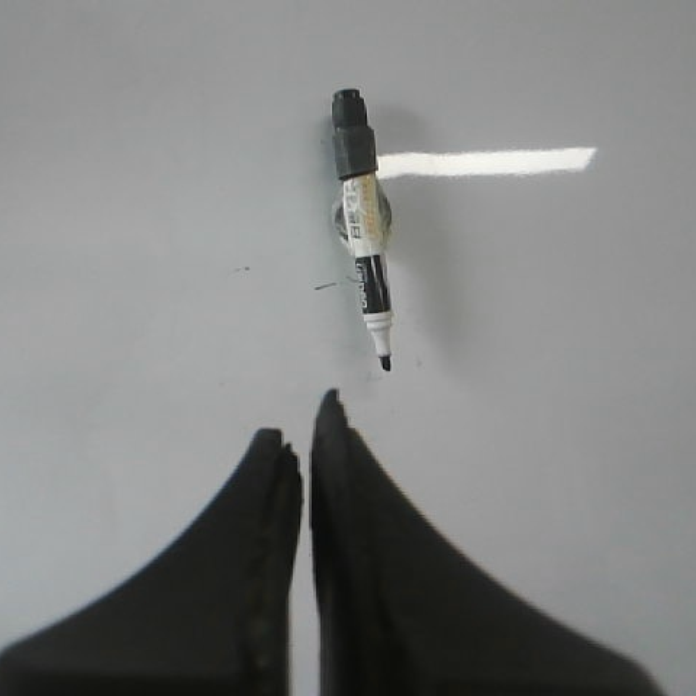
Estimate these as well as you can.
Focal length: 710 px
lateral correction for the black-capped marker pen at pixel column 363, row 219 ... right
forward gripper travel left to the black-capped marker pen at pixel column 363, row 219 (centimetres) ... 23.9
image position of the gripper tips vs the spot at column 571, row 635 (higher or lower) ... higher
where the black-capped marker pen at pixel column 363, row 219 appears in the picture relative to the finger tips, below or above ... above
